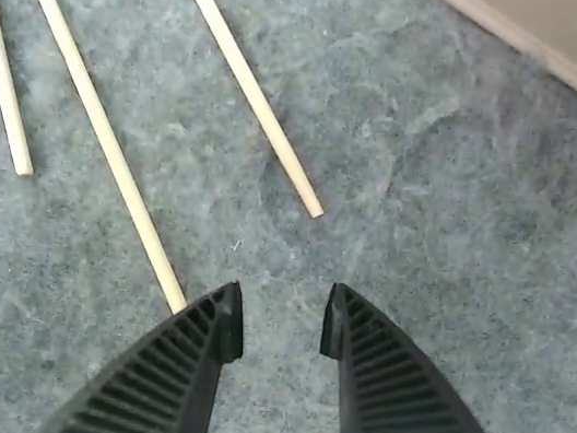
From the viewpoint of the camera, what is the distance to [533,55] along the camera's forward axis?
18.7 centimetres

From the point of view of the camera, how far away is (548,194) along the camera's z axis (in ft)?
0.611

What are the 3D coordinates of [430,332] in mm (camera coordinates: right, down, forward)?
(51, 42, 181)

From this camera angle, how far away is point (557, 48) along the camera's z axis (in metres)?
0.181

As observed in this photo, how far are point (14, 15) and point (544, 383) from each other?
0.779ft

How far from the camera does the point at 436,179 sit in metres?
0.185

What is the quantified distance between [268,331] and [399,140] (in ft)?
0.279

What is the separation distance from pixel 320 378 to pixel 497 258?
0.254ft

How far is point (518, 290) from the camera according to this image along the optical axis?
184mm

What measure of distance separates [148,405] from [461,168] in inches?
5.55

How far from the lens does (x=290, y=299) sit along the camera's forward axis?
0.180m

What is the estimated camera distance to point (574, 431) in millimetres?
182

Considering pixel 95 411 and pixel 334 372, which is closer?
pixel 95 411

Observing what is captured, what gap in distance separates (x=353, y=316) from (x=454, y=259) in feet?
0.258

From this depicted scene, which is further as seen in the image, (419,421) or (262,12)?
(262,12)

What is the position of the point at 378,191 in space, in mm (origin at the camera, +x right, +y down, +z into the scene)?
(33, -9, 184)

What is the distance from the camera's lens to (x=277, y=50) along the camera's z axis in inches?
7.33

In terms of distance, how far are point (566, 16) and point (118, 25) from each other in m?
0.156

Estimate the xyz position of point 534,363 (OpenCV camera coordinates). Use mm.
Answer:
(88, 53, 182)

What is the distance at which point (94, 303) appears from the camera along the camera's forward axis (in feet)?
0.583

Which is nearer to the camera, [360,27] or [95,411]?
[95,411]
